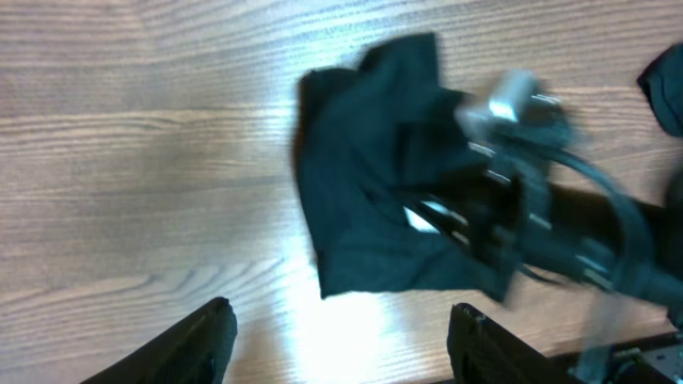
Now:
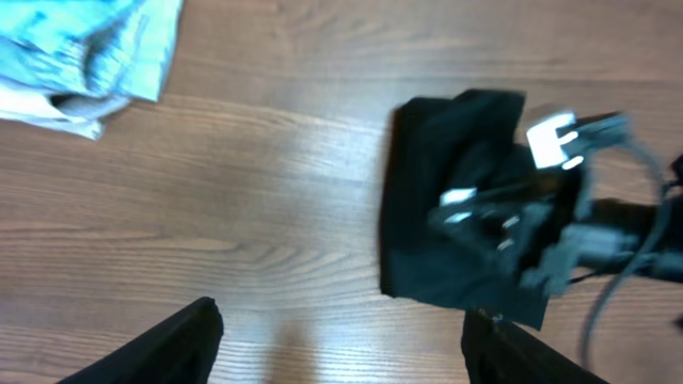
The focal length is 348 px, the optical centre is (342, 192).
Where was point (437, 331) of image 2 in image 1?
[395, 312]
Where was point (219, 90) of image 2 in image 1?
[61, 100]
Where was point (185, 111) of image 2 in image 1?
[24, 137]
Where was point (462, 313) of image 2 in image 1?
[420, 288]
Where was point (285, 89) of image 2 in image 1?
[149, 81]
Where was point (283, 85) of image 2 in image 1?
[145, 78]
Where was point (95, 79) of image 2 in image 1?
out of view
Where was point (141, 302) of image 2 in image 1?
[56, 361]
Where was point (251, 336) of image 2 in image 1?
hidden
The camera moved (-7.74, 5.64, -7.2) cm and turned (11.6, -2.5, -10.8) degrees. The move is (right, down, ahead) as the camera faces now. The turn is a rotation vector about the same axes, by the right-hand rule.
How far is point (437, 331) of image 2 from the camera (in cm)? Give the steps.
Same point in image 1: (395, 312)
Lens distortion: small
Corrected for the turn = (395, 312) rotated by (-11.6, 2.5, 10.8) degrees = (384, 409)
Shift in y = 409 − 331 = 78 px
Pixels from centre = 409 − 192 = 217 px
Depth = (focal length × move down − pixels from centre × move ahead) ÷ shift = (348 × 5.64 − 217 × (-7.2)) ÷ 78 = (1962.72 − (-1562.4)) ÷ 78 = 3525.12 ÷ 78 = 45.2 cm
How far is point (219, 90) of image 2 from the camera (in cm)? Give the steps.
Same point in image 1: (61, 100)
Lens distortion: small
Corrected for the turn = (61, 100) rotated by (-11.6, 2.5, 10.8) degrees = (111, 129)
Shift in x = 111 − 219 = -108 px
Pixels from centre = 111 − 342 = -231 px
Depth = (focal length × move right − pixels from centre × move ahead) ÷ shift = (348 × (-7.74) − (-231) × (-7.2)) ÷ (-108) = (-2693.52 − 1663.2) ÷ (-108) = -4356.72 ÷ (-108) = 40.3 cm
